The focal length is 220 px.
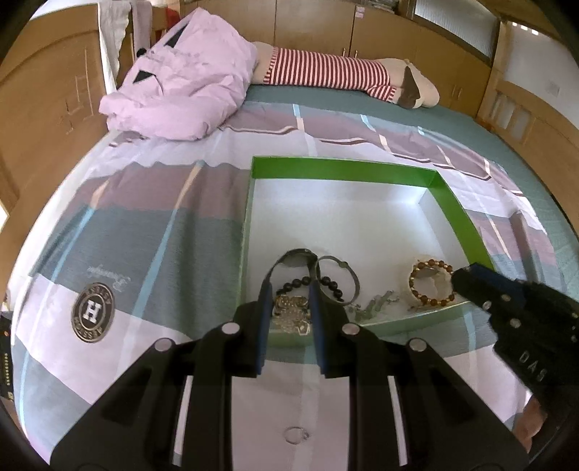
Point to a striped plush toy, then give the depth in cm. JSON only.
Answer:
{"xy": [344, 73], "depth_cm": 74.1}

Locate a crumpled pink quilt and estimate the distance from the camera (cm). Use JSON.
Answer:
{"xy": [180, 83], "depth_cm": 40.9}

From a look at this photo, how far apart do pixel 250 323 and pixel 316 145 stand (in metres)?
0.401

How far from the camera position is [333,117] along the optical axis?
1.770ft

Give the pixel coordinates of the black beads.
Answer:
(326, 282)

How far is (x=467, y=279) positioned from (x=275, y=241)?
0.693 feet

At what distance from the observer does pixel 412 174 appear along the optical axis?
0.289m

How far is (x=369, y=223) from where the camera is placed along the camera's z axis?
0.300m

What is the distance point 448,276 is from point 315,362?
17.2 centimetres

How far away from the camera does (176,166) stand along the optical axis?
0.366 metres

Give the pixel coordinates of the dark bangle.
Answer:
(295, 255)

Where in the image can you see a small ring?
(296, 435)

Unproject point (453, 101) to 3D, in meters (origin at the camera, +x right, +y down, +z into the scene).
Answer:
(1.068, -0.839, 0.972)

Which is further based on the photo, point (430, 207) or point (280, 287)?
point (430, 207)

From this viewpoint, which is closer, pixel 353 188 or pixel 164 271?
pixel 164 271

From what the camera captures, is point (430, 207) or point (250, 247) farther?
point (430, 207)

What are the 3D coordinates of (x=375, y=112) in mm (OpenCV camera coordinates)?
(288, -396, 635)

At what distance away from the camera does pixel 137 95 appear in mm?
356

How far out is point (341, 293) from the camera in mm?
225

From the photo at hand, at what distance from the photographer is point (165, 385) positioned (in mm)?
47

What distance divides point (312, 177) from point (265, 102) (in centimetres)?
44.7

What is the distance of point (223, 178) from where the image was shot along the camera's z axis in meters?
0.343
